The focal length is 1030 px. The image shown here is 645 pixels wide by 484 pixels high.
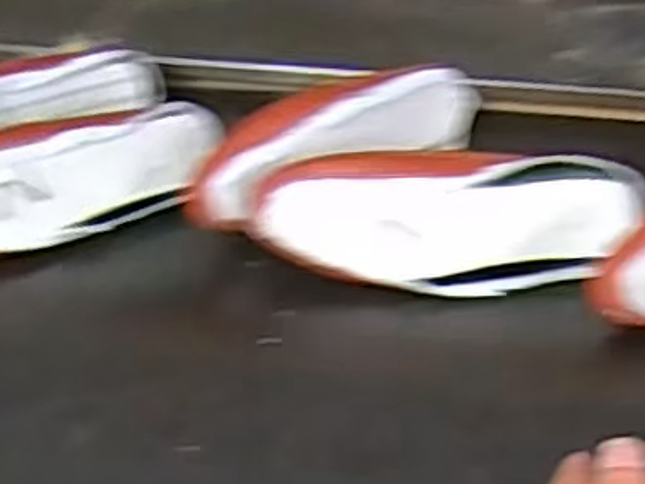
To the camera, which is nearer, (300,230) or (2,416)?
(2,416)

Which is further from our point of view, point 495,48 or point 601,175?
point 495,48

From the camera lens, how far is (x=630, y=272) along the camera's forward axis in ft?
2.220

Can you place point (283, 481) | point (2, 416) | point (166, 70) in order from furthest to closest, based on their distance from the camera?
point (166, 70) → point (2, 416) → point (283, 481)

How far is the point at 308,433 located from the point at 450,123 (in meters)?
0.378

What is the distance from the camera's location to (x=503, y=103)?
0.930 metres

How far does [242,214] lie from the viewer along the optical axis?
2.511ft

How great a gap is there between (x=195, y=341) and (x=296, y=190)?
0.136 m

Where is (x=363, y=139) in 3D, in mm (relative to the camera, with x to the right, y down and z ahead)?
(32, -81, 812)

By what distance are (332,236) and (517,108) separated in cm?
28.8

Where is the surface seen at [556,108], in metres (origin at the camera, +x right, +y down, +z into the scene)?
(0.214, -0.122, 0.944)

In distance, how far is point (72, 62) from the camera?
3.014 ft

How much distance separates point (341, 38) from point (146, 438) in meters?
0.546

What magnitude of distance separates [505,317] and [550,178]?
4.28 inches

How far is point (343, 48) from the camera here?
103.1cm

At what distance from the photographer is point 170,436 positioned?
62.2 cm

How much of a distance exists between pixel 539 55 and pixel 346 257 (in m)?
0.388

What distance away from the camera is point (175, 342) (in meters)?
0.674

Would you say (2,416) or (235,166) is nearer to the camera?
(2,416)

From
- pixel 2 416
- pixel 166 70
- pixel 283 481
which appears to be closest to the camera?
pixel 283 481

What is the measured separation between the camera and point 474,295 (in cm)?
73.5

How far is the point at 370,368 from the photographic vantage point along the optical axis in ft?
2.204

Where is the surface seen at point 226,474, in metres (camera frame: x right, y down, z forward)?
(-0.056, 0.135, 0.598)
